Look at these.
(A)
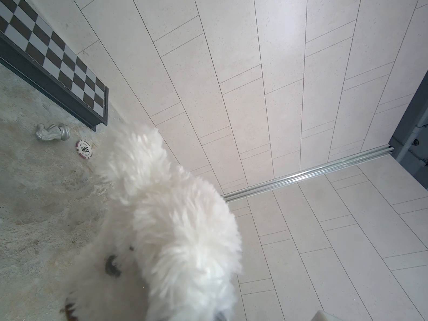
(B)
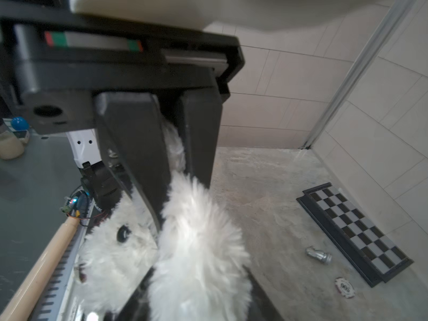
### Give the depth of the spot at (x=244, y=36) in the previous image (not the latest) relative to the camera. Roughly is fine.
It's about 521 mm away.

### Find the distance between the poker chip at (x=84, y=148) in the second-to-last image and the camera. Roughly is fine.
Roughly 364 mm from the viewpoint.

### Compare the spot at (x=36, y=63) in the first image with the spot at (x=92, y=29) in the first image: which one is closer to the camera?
Should be the spot at (x=36, y=63) in the first image.

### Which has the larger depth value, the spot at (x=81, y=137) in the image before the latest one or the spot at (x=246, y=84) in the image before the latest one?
I'd go with the spot at (x=246, y=84) in the image before the latest one.

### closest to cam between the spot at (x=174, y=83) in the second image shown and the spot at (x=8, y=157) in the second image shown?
The spot at (x=174, y=83) in the second image shown is closer.

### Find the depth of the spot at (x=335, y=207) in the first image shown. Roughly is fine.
About 836 mm.

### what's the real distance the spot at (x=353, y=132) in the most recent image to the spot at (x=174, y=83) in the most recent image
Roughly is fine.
799 mm

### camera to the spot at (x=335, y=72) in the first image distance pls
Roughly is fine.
634 mm.

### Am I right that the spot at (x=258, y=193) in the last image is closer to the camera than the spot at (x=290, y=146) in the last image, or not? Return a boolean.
True

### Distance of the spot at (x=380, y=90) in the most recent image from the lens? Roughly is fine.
630 mm.

